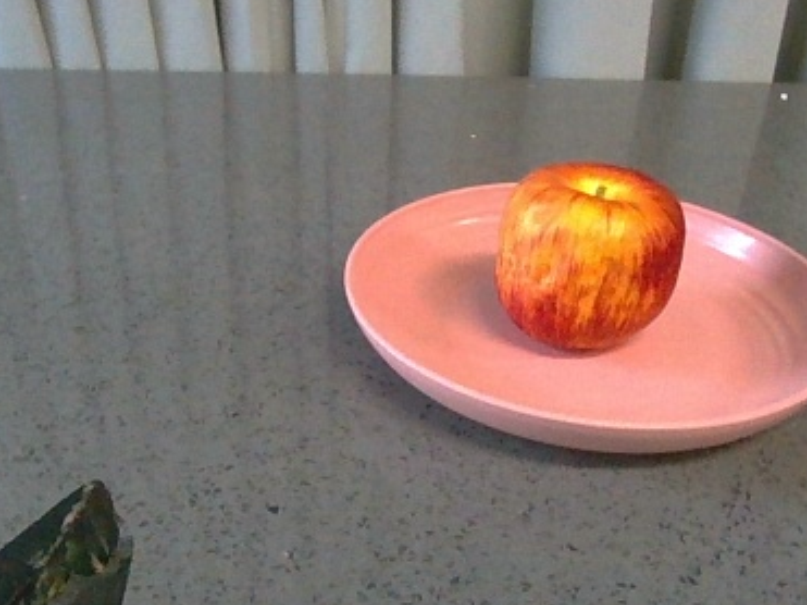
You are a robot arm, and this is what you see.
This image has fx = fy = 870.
What width must the gripper clear to close on the apple, in millimeters? Answer in a sentence.
The width of the apple is 67 millimeters.
Depth reading at the plate, in millimeters? Answer in a sentence.
The range from the camera to the plate is 348 millimeters.
